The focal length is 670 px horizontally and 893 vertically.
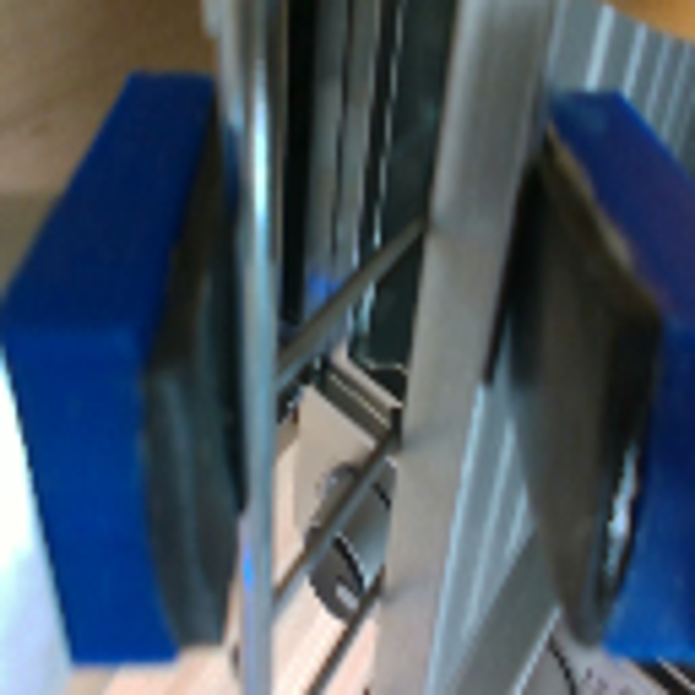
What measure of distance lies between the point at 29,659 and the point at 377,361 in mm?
132

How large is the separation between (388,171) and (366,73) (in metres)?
0.02

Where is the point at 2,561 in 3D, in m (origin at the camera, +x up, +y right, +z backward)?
(-0.043, -0.093, -0.182)

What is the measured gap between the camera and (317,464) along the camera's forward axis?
271mm

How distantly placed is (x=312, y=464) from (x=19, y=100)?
0.16 m

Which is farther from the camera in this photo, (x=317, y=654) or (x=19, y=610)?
(x=317, y=654)

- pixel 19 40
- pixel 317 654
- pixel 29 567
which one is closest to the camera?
pixel 19 40

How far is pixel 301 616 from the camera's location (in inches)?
15.86

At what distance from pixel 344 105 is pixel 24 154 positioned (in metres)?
0.10

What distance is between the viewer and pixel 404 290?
0.24 metres

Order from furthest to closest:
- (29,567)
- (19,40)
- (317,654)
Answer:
(317,654) > (29,567) > (19,40)

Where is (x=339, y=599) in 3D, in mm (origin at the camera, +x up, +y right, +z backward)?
(-71, -3, -252)

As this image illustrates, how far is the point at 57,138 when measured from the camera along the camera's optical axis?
0.505ft

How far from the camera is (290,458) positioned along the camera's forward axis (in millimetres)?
316

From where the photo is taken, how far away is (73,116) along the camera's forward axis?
156 millimetres

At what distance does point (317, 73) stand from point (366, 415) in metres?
0.10

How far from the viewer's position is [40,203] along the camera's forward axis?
0.15m

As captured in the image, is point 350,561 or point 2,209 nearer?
point 2,209

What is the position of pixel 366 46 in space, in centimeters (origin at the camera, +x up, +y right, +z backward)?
(6.7, 0.5, -20.0)

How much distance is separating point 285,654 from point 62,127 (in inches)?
11.54

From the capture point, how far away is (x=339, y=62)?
0.20 metres

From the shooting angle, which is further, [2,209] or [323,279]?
[323,279]

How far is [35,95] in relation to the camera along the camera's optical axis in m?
0.15
